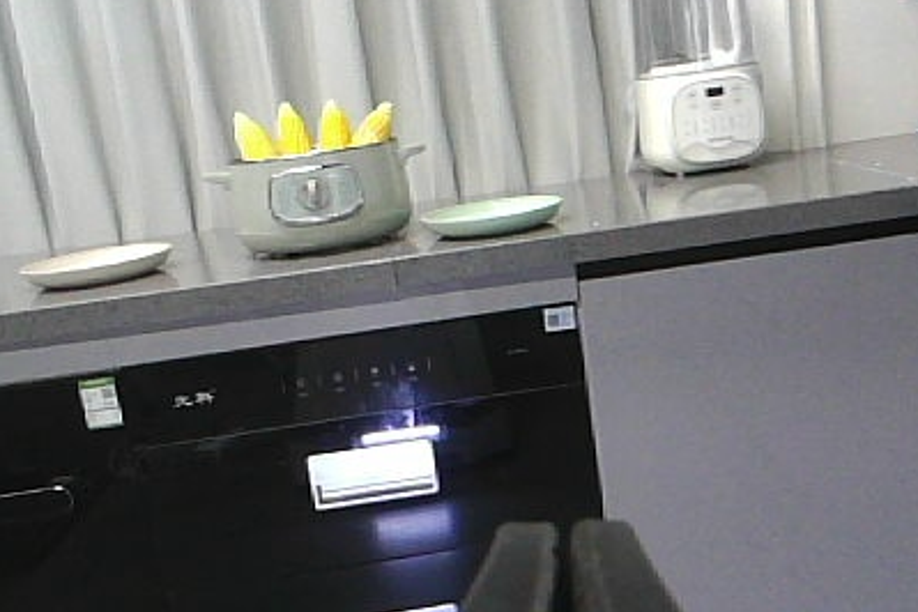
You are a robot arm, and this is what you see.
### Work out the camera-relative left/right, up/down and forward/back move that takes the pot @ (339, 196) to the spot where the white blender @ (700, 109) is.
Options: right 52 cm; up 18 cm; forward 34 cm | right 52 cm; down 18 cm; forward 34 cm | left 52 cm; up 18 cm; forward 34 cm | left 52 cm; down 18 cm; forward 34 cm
right 52 cm; up 18 cm; forward 34 cm

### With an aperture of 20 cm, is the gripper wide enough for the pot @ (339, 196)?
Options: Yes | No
Yes

